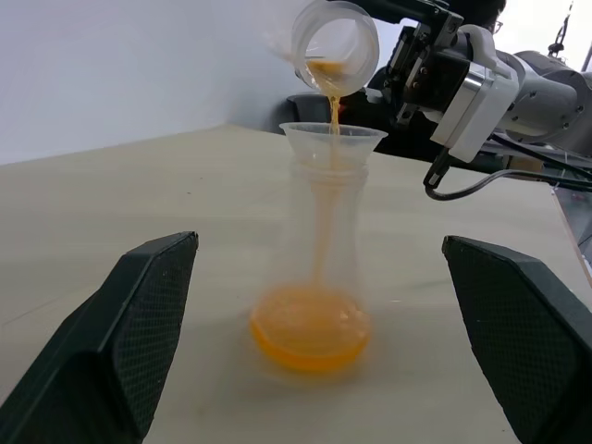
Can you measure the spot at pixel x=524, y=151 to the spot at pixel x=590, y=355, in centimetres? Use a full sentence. The direct distance between the spot at pixel x=524, y=151 and the spot at pixel x=590, y=355 works out to 30.3 cm.
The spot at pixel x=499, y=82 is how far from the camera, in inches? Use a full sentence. From the lens, the spot at pixel x=499, y=82 is about 8.4 in away.
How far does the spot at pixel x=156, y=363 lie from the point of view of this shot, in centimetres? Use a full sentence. Relative to the camera, the spot at pixel x=156, y=363 sits at a depth of 7.2 cm.
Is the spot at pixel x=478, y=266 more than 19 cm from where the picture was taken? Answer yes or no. no
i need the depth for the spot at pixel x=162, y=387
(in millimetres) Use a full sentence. The spot at pixel x=162, y=387 is at a depth of 76 mm.
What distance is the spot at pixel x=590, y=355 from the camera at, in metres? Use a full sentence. The spot at pixel x=590, y=355 has a depth from the camera of 0.057 m.
